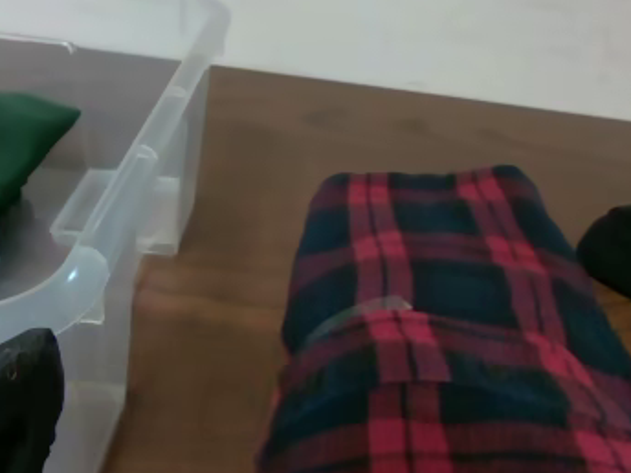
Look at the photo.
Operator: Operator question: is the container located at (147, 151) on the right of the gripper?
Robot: No.
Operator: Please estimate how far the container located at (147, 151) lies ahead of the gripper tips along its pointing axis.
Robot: Approximately 109 mm.
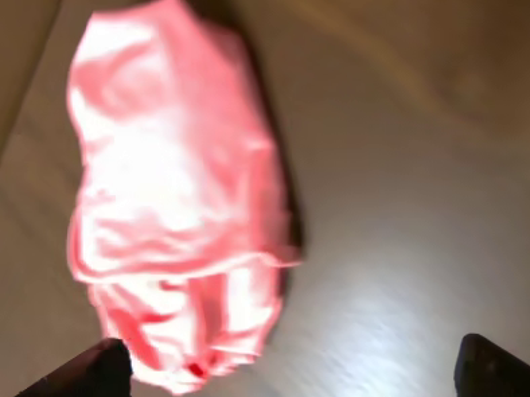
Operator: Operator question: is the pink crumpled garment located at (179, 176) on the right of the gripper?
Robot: No.
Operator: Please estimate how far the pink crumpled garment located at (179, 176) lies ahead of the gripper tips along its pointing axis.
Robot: Approximately 139 mm.
